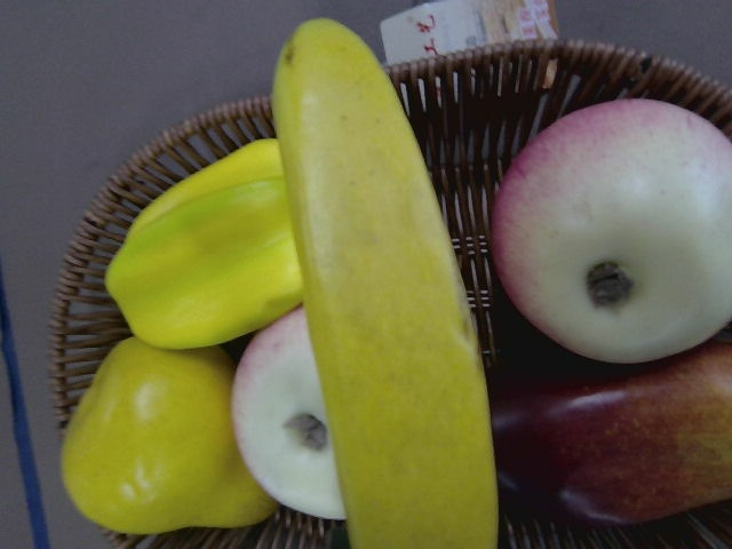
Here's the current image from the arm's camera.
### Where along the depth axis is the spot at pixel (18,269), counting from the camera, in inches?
I'd estimate 10.9 inches.

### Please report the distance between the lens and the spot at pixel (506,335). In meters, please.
That's 0.227 meters.

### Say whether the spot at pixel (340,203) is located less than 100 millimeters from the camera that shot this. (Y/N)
N

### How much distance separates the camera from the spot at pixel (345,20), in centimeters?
Somewhere near 23.7 centimeters.

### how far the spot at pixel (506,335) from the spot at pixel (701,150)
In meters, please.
I get 0.108 meters.

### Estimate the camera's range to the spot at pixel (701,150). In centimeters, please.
It's roughly 14.4 centimeters from the lens.

